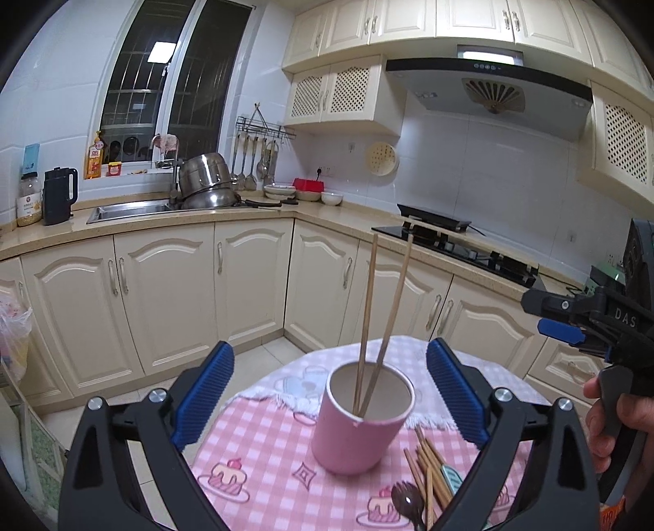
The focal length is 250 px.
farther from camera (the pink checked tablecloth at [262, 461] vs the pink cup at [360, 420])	pink checked tablecloth
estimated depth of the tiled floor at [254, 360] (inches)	49.4
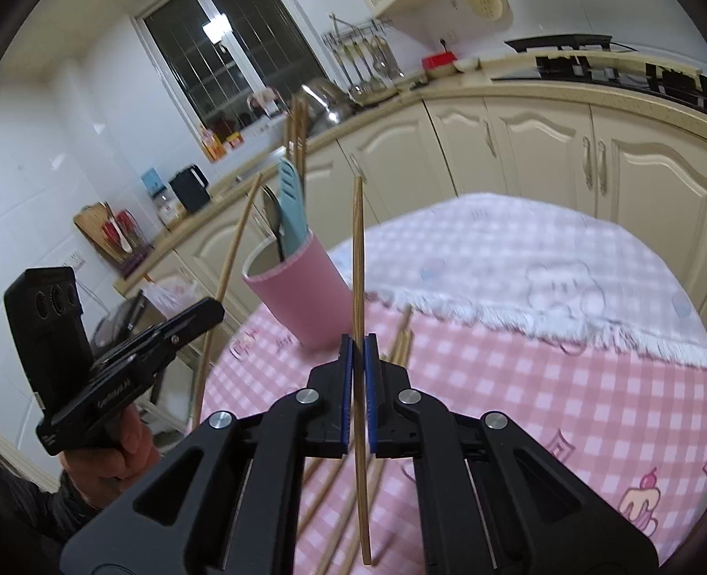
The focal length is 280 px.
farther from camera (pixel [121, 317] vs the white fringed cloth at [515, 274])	pixel [121, 317]
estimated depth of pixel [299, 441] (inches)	2.5
